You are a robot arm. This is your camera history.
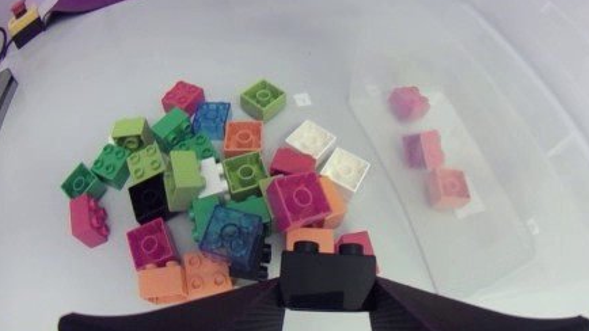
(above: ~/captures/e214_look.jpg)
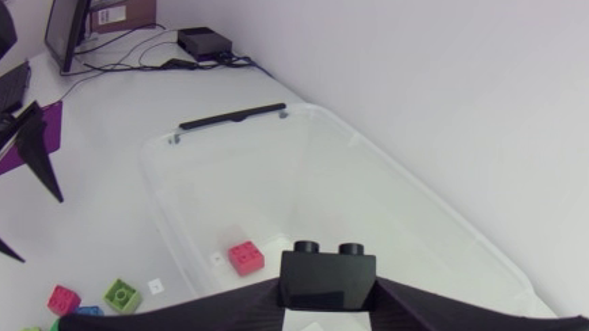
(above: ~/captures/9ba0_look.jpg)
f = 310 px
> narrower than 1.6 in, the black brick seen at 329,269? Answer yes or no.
yes
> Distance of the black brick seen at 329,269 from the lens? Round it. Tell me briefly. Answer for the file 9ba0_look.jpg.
Close to 4 in.
